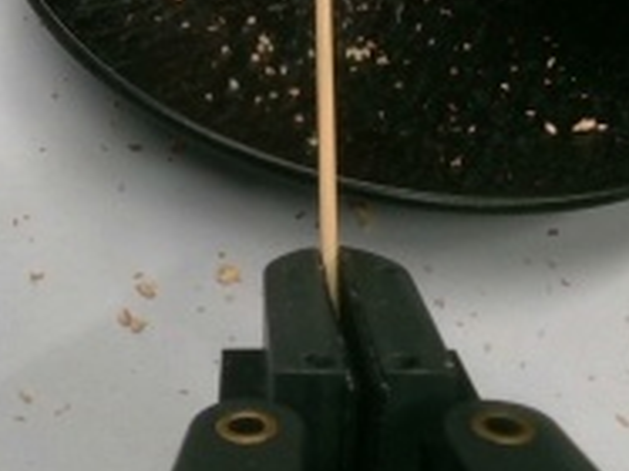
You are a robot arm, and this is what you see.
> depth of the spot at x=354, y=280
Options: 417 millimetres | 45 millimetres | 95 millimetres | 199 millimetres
95 millimetres
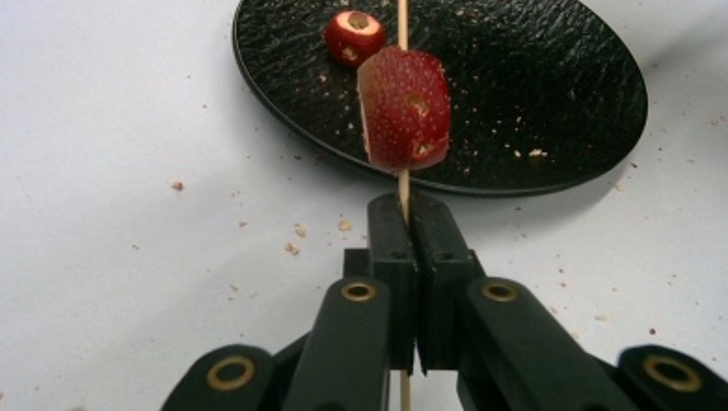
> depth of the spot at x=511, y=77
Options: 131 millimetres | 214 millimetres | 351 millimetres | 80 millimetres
214 millimetres
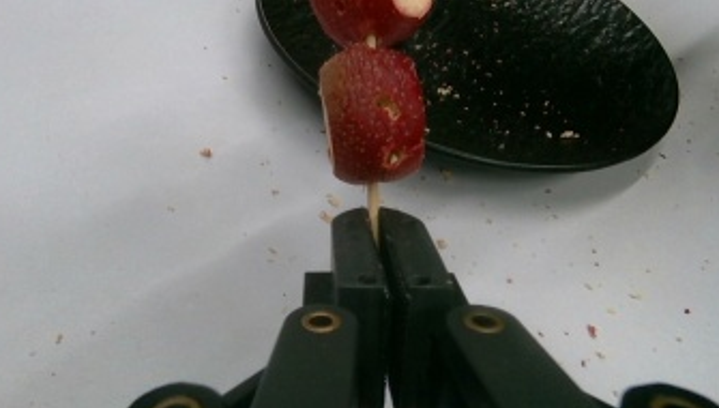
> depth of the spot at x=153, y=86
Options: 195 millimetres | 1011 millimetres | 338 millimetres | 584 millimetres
195 millimetres
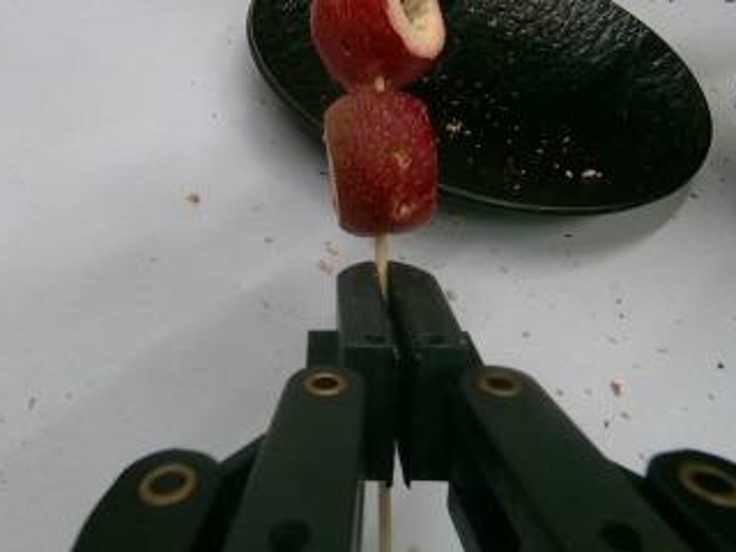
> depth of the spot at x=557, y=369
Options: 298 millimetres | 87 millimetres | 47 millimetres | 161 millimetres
161 millimetres
